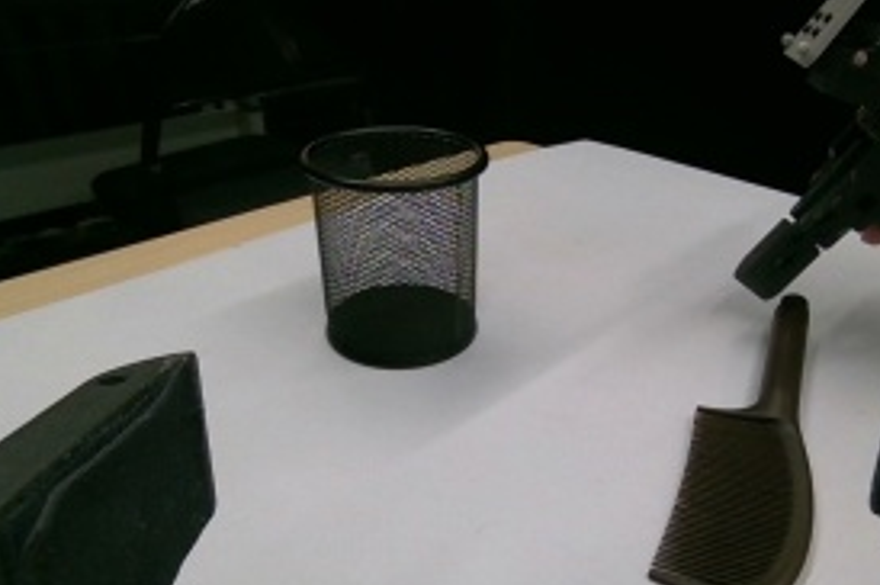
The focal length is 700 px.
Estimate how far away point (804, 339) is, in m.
0.36
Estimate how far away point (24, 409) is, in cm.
32.0
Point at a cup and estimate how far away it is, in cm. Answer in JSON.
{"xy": [390, 278], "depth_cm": 33.0}
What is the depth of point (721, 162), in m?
1.34
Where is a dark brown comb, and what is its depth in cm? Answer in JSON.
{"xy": [730, 554], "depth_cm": 25.7}
